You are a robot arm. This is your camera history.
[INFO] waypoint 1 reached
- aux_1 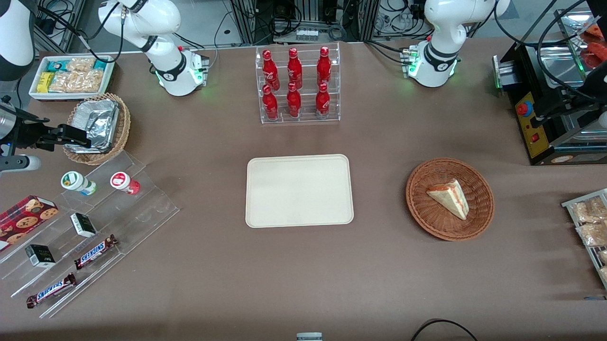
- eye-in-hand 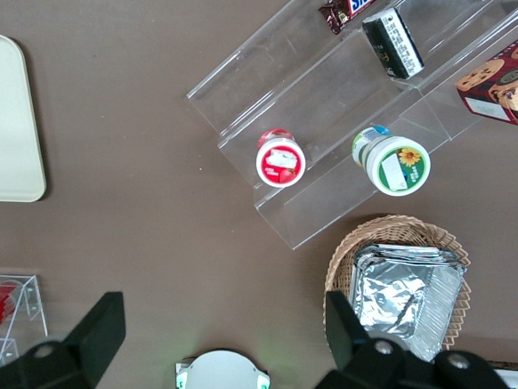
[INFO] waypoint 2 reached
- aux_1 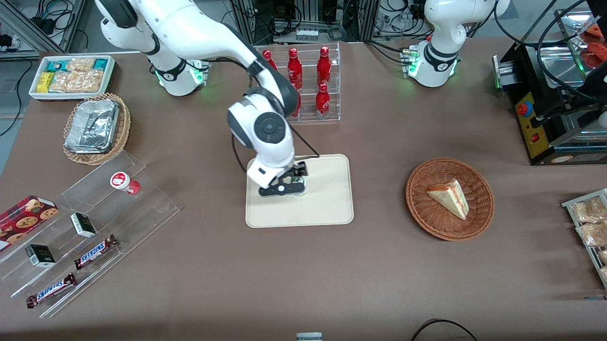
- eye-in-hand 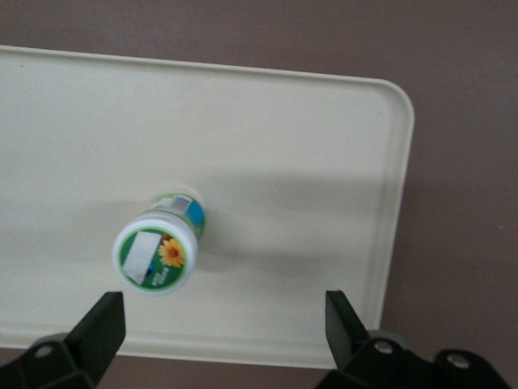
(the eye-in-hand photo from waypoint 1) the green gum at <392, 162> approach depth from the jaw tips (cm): 16.8
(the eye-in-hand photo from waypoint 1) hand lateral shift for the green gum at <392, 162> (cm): right by 14.2
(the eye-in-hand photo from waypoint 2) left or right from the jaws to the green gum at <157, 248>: left
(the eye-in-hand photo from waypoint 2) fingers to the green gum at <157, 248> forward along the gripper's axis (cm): 6.9
